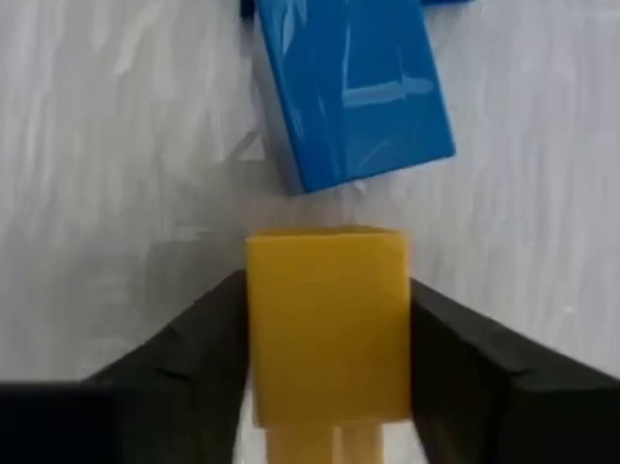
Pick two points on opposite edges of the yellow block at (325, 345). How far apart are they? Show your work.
True size ~ 3.1 cm
Edges: (250, 346), (410, 344)
Apparent size = sqrt((410 - 250)**2 + (346 - 344)**2) = 160 px
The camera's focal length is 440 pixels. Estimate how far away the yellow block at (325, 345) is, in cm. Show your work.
Distance = focal length * true size / apparent size = 440 * 3.1 / 160 = 8.5 cm
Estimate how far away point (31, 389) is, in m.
0.034
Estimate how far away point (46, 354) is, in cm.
11.3
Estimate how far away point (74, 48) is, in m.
0.112
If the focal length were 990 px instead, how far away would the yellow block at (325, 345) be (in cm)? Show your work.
Distance = focal length * true size / apparent size = 990 * 3.1 / 160 = 19.2 cm
